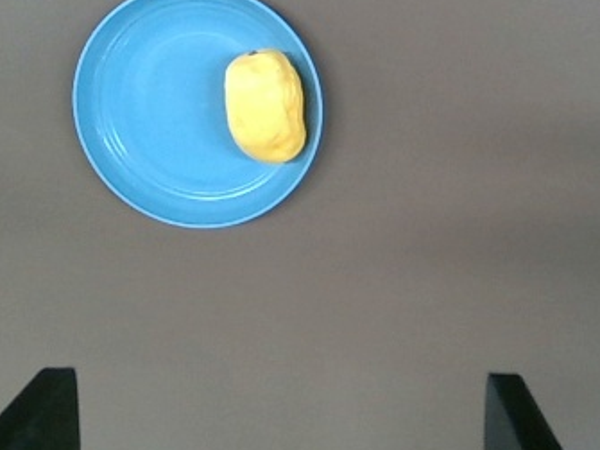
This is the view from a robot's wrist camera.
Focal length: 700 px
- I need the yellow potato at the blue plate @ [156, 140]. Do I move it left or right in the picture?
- Left
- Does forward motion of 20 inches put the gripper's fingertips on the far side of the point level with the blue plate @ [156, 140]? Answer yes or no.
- Yes
